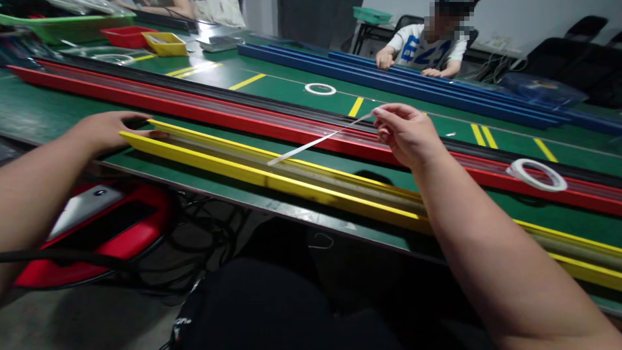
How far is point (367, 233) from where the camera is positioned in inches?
12.84

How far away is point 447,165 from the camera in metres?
0.255

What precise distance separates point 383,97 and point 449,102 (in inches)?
9.52

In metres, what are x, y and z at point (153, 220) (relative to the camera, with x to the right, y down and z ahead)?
(-0.355, 0.135, 0.502)

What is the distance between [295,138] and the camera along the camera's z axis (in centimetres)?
43.8

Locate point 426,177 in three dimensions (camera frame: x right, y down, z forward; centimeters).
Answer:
(16.0, 0.5, 26.7)

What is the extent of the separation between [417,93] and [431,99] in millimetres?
62

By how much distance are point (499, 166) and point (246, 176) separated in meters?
0.563

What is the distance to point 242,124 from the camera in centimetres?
44.5

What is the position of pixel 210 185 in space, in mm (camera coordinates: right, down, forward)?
(-174, 24, 375)

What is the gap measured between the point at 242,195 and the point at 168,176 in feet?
0.468

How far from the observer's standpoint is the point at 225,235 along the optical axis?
1.021 metres

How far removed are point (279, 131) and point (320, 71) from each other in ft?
1.767

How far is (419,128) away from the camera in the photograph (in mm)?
268

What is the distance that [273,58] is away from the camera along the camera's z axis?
77.6 cm

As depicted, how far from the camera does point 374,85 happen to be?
71.8 cm

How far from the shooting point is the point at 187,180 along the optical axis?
37.9cm

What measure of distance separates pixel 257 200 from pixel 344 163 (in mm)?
198
